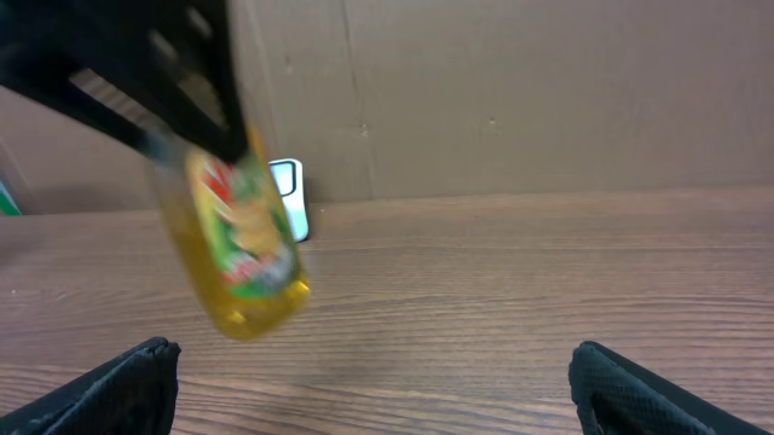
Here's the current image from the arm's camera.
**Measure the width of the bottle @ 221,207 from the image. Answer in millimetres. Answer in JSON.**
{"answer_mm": 54}

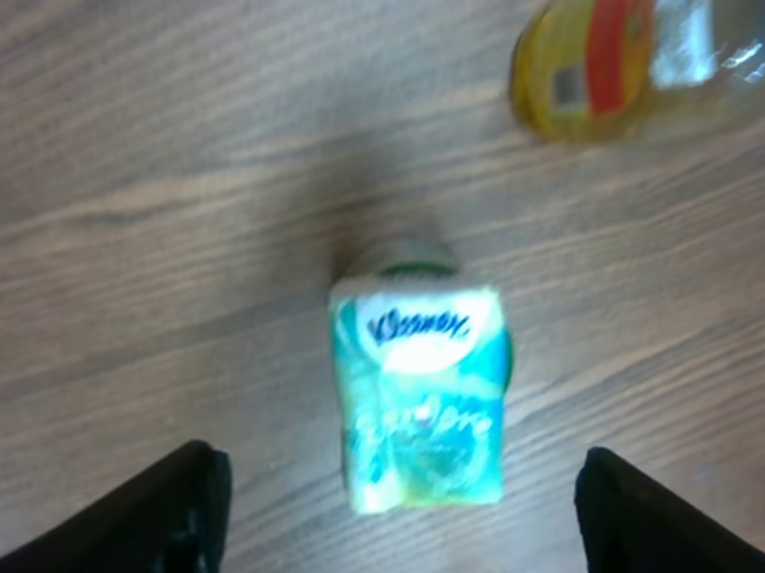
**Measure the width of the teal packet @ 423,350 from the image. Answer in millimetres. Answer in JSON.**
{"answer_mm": 52}

